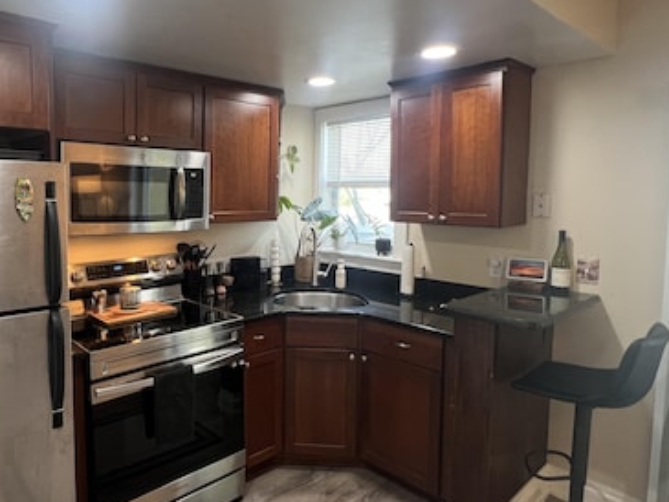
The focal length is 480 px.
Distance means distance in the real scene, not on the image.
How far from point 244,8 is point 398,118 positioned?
4.54 ft

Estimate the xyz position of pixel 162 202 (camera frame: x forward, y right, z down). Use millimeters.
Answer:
(2315, -880, -247)

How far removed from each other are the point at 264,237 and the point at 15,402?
2019 millimetres

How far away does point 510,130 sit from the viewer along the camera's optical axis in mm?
2609

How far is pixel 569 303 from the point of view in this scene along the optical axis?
2.52 metres

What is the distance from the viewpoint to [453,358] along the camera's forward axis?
240 centimetres

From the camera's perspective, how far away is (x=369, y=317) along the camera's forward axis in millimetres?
2691

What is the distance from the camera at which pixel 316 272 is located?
3.46m

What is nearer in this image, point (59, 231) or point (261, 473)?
point (59, 231)

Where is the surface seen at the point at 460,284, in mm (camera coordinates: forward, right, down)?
(3070, 708, 192)

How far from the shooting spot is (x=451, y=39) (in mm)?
2171

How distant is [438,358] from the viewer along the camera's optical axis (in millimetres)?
2468

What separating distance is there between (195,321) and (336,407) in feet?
3.19

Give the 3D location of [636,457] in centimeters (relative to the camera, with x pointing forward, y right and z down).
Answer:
(264, 138, 97)

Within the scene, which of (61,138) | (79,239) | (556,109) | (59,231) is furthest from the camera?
(556,109)

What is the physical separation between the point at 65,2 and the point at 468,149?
6.52 feet

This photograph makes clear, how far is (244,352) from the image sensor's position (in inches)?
97.9

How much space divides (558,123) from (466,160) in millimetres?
498

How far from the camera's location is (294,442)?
2801mm

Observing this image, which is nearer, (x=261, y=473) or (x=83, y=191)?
(x=83, y=191)

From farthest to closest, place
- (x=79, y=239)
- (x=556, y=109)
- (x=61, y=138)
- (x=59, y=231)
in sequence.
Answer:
1. (x=556, y=109)
2. (x=79, y=239)
3. (x=61, y=138)
4. (x=59, y=231)

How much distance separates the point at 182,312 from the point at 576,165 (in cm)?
215

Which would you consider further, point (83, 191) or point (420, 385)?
point (420, 385)
